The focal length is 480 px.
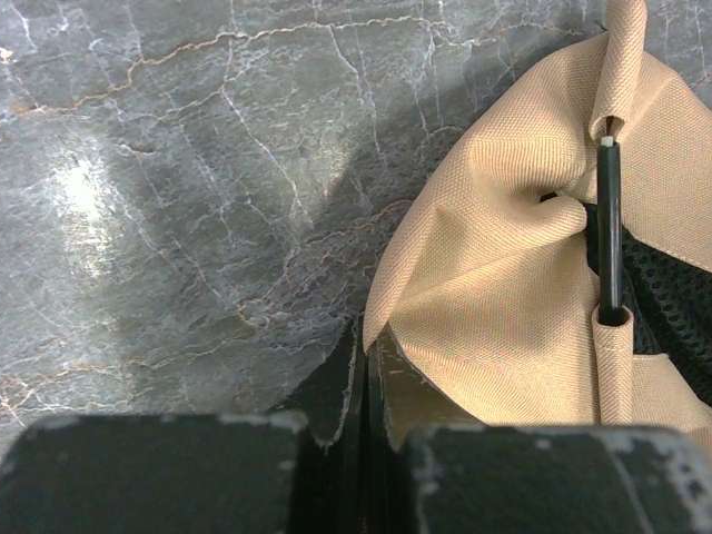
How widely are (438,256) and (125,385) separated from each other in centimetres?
9.5

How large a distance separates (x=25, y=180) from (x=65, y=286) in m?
0.03

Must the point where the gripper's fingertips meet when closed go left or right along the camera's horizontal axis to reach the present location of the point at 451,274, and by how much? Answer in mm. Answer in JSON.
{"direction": "right", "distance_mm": 25}

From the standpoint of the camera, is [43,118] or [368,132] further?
[368,132]

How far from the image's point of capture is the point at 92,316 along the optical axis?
0.412ft

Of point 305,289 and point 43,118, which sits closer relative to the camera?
point 43,118

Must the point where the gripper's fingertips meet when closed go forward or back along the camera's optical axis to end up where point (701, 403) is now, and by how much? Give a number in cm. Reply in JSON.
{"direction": "forward", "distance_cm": 3.0}

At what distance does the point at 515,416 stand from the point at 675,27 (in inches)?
5.41

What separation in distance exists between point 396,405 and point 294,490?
0.05m

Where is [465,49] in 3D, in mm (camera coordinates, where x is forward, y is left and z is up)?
(131, -30, 60)

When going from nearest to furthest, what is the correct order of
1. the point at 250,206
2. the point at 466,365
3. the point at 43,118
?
the point at 43,118 < the point at 250,206 < the point at 466,365

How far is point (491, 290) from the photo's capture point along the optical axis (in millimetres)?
152

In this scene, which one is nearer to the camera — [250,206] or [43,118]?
[43,118]

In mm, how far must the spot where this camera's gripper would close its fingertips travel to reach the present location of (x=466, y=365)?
34

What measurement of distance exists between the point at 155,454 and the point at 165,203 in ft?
0.33

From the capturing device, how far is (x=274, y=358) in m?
0.15

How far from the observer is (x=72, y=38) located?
0.10 m

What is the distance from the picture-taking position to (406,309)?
0.480ft

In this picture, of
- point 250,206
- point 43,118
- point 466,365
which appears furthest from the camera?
point 466,365

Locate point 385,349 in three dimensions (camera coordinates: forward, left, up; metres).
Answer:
(0.112, -0.007, -0.019)

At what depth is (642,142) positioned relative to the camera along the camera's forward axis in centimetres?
15.5

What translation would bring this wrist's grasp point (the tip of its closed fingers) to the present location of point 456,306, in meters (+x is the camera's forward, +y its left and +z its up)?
(0.002, -0.028, 0.007)

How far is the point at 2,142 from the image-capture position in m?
0.11

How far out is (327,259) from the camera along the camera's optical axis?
0.14m

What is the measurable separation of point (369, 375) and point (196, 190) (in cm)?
6.5

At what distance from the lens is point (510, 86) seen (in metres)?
0.14

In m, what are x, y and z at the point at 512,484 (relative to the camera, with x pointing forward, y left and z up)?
(0.031, -0.010, -0.014)
